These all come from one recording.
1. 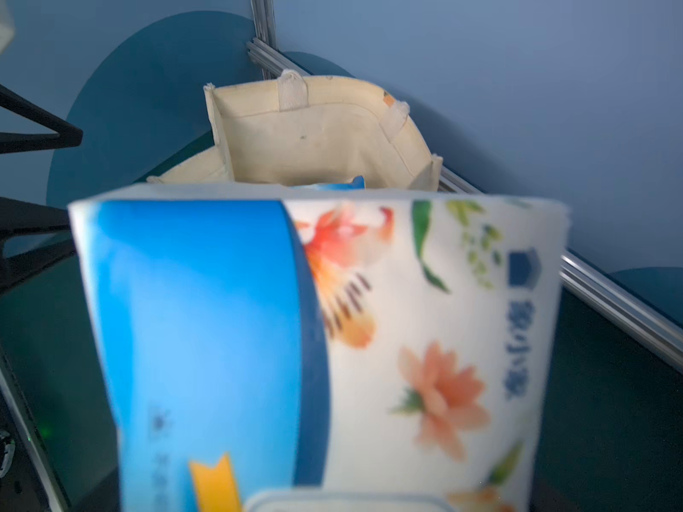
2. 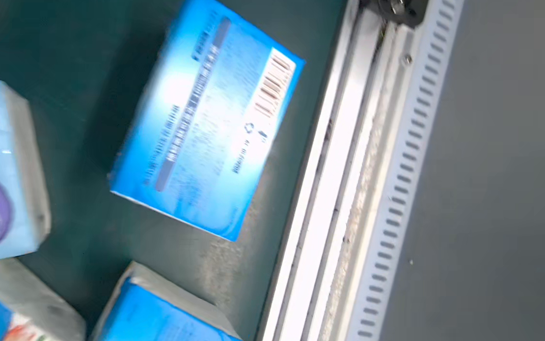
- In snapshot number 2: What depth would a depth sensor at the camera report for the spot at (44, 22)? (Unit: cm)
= 21.6
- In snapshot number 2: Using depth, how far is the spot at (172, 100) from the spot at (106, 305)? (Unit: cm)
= 16.8
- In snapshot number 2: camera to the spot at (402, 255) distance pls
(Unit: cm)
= 38.0
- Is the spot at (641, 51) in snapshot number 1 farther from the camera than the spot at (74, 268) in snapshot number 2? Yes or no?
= yes
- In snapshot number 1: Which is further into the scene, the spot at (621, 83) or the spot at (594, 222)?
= spot at (594, 222)
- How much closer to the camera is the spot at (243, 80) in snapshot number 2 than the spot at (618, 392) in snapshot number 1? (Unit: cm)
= 27.2
